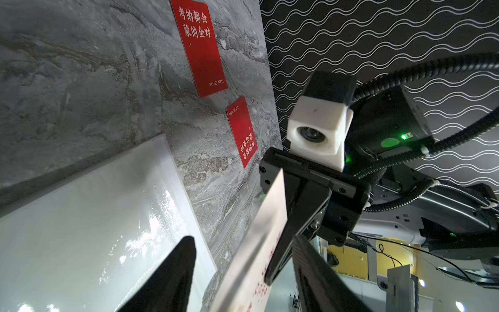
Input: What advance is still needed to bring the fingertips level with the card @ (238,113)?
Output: About 34 cm.
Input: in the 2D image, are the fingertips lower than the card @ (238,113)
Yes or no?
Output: Yes.
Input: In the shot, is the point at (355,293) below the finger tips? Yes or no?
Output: Yes.
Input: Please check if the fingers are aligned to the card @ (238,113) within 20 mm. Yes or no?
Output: No.
